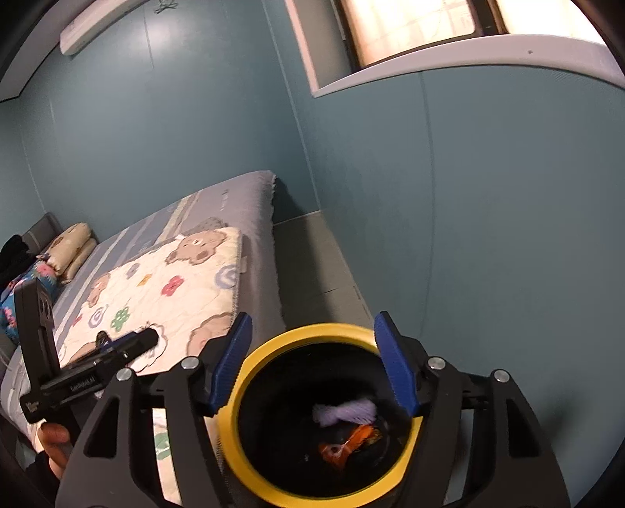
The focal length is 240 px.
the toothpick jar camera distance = not in view
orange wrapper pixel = (351, 441)
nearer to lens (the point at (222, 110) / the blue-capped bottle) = no blue-capped bottle in this image
